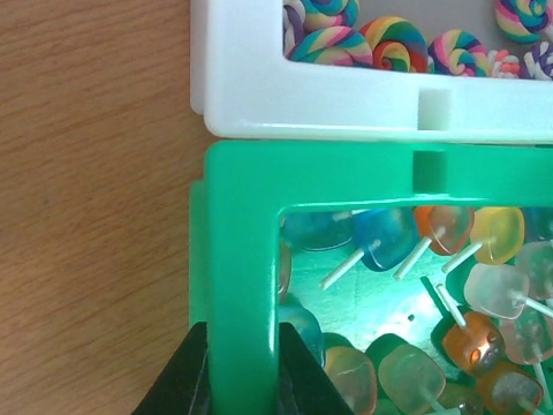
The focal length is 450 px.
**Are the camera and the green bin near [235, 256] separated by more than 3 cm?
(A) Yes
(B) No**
A

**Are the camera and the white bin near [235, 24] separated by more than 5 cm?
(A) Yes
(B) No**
A

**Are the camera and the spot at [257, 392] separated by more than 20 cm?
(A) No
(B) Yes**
A

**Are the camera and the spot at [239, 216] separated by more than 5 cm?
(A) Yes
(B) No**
A

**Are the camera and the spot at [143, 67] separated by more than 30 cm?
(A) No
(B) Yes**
A

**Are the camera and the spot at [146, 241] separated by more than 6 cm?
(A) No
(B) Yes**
B

